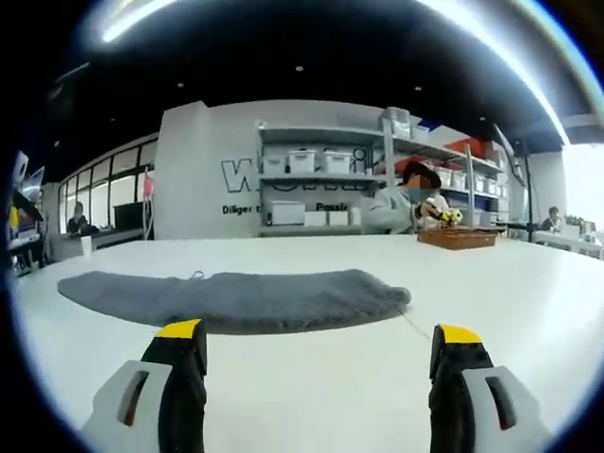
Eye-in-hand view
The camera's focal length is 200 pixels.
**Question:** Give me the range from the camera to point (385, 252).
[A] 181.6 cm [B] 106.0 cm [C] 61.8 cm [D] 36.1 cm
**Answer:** [C] 61.8 cm

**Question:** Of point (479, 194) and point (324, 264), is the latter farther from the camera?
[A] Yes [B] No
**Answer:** [B] No

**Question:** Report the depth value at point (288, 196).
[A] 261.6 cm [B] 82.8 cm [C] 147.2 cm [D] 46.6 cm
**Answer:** [A] 261.6 cm

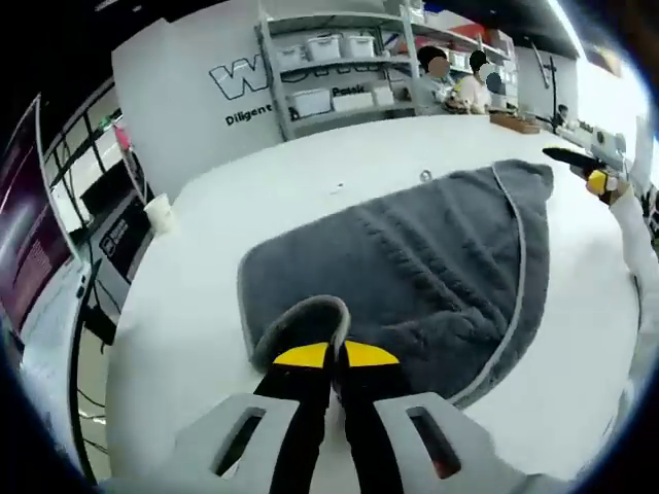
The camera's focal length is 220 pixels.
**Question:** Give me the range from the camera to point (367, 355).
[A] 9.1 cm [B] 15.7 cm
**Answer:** [A] 9.1 cm

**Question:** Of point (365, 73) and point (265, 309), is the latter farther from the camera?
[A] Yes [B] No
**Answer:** [B] No

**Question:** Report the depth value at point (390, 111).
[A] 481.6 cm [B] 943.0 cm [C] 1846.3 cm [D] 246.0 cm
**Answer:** [D] 246.0 cm

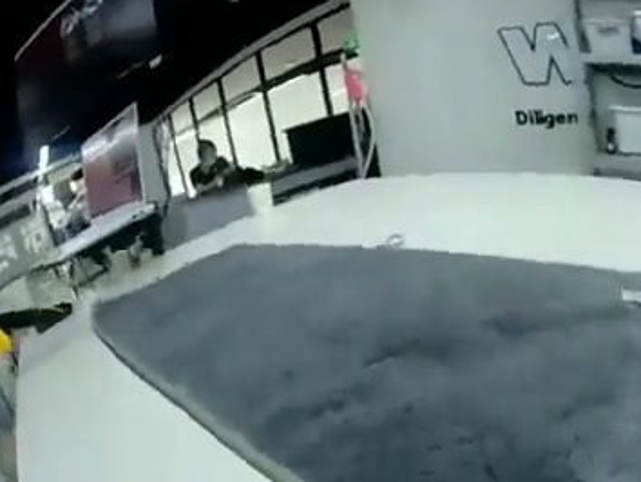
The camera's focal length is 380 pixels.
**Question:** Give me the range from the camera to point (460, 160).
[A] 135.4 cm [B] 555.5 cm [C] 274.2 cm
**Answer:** [C] 274.2 cm

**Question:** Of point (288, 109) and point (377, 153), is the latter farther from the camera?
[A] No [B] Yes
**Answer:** [A] No

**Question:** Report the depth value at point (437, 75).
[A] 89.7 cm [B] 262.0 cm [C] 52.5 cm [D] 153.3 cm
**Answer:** [B] 262.0 cm

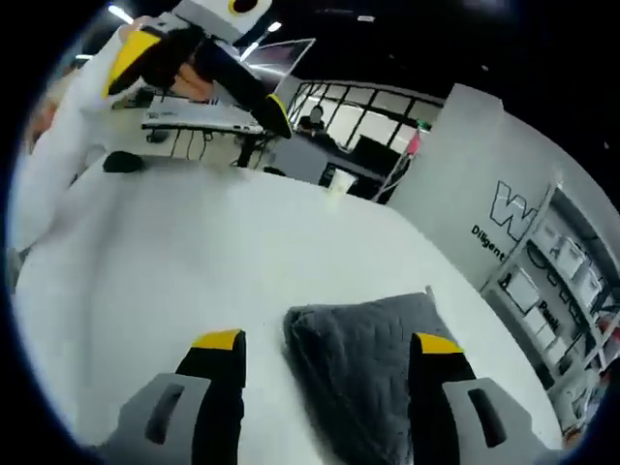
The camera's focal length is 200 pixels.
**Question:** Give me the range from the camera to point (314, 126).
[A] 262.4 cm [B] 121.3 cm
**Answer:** [A] 262.4 cm

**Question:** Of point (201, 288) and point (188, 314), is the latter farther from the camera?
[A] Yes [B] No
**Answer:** [B] No

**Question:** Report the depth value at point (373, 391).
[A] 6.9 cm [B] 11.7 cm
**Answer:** [B] 11.7 cm

